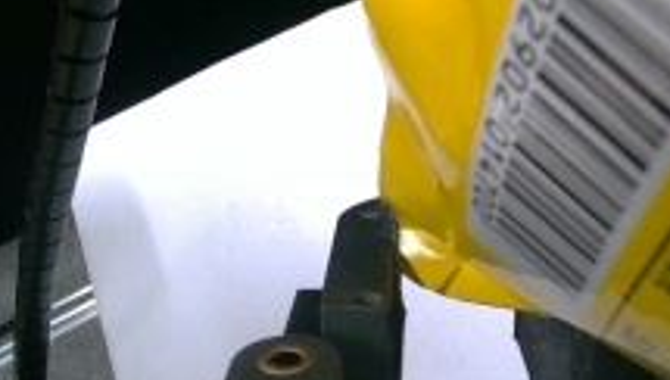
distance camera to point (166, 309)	298 millimetres
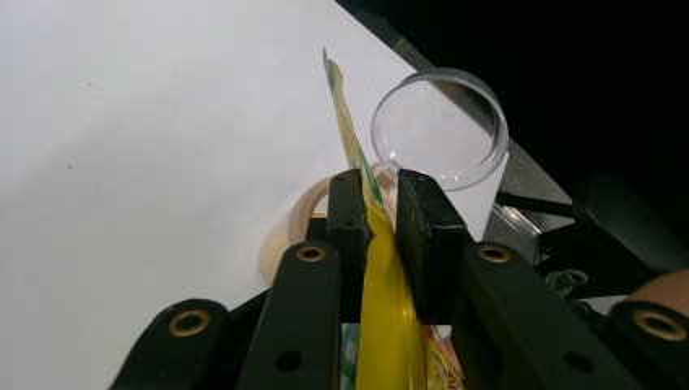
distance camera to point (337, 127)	365 millimetres
